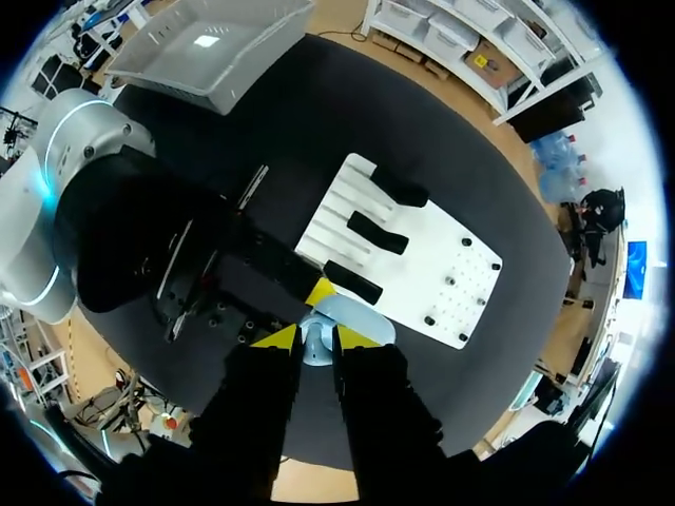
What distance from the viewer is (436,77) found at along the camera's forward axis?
1062 mm

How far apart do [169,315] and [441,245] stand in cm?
30.0

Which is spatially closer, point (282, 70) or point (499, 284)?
point (282, 70)

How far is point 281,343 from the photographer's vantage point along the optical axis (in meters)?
0.089

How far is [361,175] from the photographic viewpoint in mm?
256

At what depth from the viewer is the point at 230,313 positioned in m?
0.121

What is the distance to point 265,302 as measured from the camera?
0.843 feet

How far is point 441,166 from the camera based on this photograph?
0.273 m

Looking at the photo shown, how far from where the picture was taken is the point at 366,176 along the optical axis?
10.10 inches

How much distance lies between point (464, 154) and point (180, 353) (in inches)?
20.53

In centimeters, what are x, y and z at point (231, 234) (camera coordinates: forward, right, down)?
(11.2, -5.0, -0.6)

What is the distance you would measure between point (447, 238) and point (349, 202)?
14.3cm

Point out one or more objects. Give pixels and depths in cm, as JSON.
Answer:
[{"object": "case", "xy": [344, 315], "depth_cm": 11.4}]

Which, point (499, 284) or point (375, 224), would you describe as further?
point (499, 284)

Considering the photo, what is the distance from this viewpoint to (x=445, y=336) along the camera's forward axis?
0.896 ft

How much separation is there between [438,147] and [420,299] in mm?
219

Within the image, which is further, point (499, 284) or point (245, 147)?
point (499, 284)

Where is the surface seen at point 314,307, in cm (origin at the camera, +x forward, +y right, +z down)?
(12.1, -0.5, 3.4)
